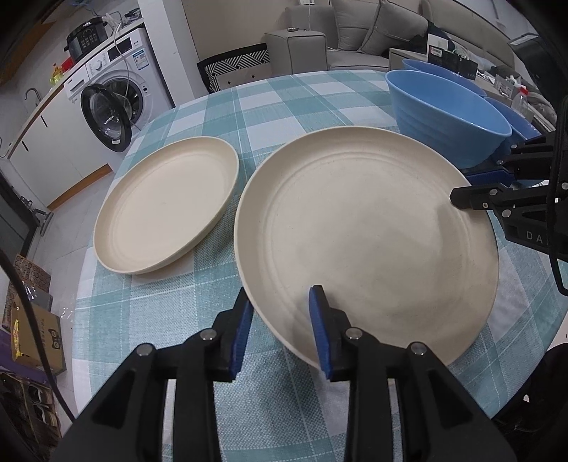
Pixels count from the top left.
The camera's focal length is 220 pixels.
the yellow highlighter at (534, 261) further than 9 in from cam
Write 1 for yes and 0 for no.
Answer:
not in the image
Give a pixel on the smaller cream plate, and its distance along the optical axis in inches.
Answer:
(166, 202), 8.9 in
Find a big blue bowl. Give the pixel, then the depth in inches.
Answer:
(447, 117), 5.0 in
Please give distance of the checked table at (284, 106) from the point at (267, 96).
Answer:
about 2.9 in
